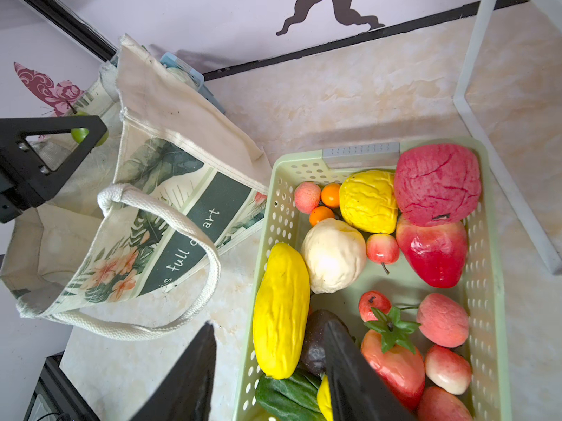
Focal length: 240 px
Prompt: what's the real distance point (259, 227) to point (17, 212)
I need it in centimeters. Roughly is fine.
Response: Around 27 cm.

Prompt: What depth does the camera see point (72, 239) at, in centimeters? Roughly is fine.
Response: 31 cm, roughly.

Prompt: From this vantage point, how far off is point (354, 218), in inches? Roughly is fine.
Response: Maybe 11 in.

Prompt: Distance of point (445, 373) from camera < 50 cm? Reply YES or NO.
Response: YES

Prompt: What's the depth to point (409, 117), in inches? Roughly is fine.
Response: 13 in.

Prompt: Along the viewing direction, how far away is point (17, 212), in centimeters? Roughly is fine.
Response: Roughly 18 cm.

